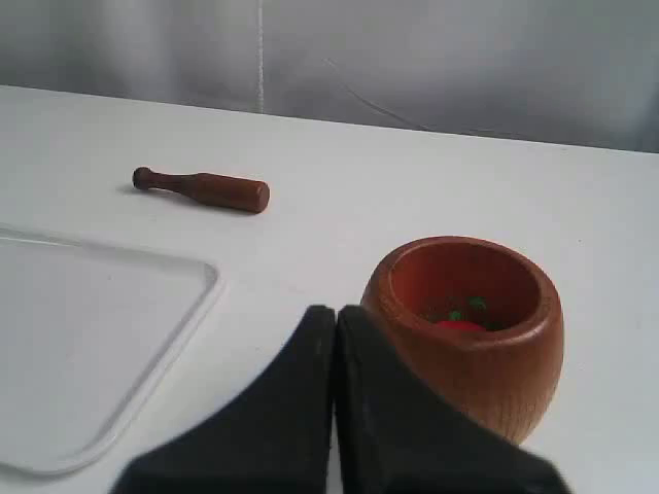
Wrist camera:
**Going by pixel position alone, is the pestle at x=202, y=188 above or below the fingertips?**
Above

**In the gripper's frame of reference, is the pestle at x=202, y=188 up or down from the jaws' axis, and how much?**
Down: 7.0 centimeters

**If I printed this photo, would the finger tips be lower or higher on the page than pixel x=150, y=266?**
Lower

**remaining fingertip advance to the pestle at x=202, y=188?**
Roughly 39.5 centimeters

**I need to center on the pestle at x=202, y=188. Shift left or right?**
Left

